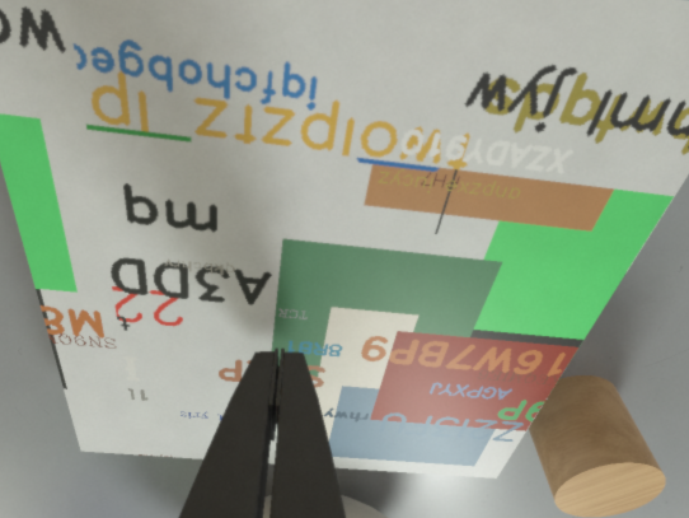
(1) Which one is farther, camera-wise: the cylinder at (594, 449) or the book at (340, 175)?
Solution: The cylinder.
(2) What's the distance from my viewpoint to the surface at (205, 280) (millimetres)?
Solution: 131 millimetres.
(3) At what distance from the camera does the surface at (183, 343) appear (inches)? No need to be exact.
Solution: 6 inches.
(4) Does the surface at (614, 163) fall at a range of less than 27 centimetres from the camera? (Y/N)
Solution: Y.
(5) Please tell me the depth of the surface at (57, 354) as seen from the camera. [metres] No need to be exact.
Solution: 0.15 metres.
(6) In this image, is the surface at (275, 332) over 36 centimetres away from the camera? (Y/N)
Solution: N.
